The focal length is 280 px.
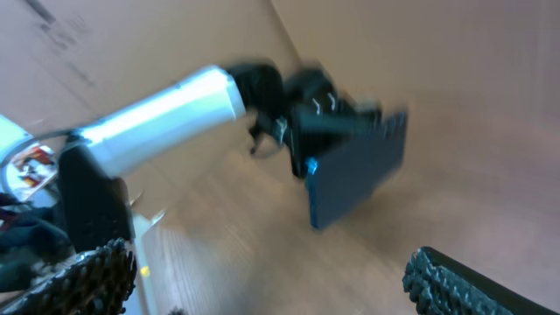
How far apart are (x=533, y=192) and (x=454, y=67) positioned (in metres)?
0.266

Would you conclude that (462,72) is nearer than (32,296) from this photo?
No

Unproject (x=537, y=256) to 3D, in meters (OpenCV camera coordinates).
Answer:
(0.347, 0.134, 0.375)

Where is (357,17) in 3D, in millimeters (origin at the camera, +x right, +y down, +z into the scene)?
(186, -325, 657)

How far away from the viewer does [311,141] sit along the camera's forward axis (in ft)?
1.118

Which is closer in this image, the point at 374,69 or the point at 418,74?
the point at 418,74

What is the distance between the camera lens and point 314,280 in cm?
51.4

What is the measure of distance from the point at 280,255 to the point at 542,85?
0.550 metres

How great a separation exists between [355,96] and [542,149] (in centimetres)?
47.4

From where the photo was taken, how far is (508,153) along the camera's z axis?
49.1 centimetres

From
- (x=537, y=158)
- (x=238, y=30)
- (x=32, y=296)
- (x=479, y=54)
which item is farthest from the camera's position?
(x=238, y=30)

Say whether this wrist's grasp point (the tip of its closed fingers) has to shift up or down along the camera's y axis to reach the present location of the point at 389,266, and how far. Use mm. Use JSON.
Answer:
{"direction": "down", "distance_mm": 146}

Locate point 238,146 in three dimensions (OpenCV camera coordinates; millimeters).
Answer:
(-139, -35, 1013)

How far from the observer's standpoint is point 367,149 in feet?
0.902

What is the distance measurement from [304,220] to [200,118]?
1.200 ft

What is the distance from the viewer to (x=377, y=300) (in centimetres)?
43.7

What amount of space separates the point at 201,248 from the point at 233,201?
15.0cm

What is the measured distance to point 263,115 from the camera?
40.4 centimetres

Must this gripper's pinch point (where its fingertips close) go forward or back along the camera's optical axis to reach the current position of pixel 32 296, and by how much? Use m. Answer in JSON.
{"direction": "back", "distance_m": 0.034}

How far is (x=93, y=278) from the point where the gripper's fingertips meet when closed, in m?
0.052

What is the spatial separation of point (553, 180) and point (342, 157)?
403 millimetres

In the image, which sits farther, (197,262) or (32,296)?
(197,262)

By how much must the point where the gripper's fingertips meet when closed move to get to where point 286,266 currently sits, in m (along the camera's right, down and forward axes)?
(0.018, 0.184, 0.469)

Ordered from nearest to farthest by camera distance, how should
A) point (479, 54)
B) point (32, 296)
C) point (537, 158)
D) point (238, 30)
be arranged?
point (32, 296), point (537, 158), point (479, 54), point (238, 30)

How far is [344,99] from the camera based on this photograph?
1.057 ft

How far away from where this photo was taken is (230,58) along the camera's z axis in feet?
3.058

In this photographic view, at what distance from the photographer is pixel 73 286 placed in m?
0.067
